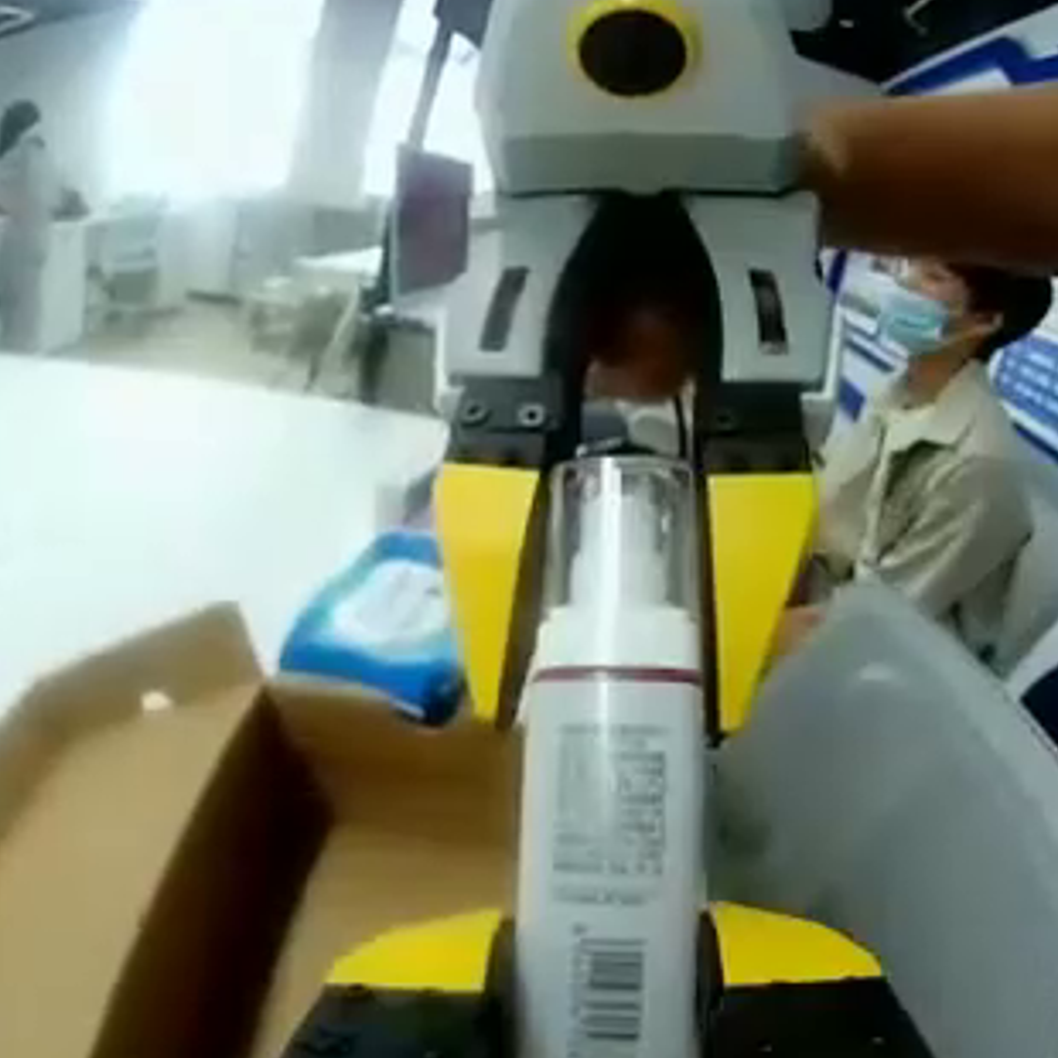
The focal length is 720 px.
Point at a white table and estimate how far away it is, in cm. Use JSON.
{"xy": [1, 517], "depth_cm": 48.3}
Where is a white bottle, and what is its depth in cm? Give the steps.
Position in the image: (612, 807)
Endpoints: (519, 811), (703, 815)
Apparent size = sqrt((703 - 519)**2 + (815 - 811)**2) = 184 px
Physical size ~ 2.8 cm
Depth = focal length * physical size / apparent size = 720 * 2.8 / 184 = 11.0 cm
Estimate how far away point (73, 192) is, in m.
3.154
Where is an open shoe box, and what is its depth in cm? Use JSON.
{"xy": [52, 943], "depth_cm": 17.6}
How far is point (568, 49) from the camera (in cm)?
12.0
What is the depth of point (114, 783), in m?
0.262
